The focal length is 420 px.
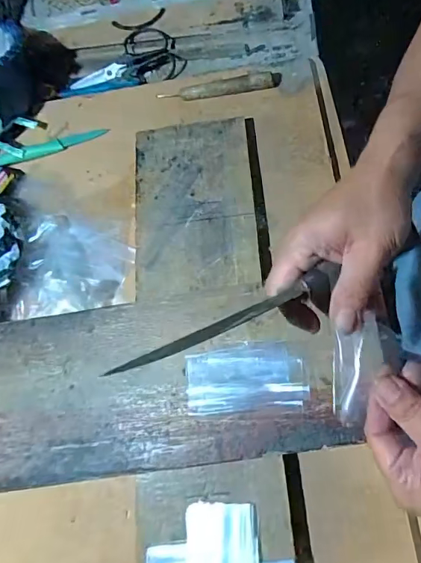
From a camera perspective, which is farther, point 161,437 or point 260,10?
point 260,10

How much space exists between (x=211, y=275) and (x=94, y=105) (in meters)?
0.357

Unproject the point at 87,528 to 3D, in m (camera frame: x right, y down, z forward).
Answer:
(-0.129, 0.266, 0.527)

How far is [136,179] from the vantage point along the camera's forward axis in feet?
1.987

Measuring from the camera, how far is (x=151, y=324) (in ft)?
1.694

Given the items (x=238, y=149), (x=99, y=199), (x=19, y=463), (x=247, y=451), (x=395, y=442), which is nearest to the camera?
(x=395, y=442)

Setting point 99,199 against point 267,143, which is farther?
point 99,199

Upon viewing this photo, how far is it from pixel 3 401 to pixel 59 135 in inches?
15.46

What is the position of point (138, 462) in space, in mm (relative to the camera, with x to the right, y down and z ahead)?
(-70, 183, 481)

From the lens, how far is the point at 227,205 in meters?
0.560

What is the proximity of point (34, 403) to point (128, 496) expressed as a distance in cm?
14.7

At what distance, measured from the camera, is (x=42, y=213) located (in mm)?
628

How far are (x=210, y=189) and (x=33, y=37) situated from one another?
1.380ft

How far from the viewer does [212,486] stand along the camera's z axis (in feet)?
1.559

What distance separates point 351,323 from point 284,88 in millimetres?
461

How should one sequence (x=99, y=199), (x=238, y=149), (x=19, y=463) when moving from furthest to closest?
(x=99, y=199), (x=238, y=149), (x=19, y=463)

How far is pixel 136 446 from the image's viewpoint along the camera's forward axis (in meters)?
0.485

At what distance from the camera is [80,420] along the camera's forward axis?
0.505 metres

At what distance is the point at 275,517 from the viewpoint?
45.7 centimetres

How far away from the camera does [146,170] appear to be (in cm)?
60.4

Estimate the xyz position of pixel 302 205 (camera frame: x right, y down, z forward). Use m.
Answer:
(0.132, -0.110, 0.575)

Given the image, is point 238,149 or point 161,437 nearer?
point 161,437

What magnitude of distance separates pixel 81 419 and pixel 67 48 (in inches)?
23.12
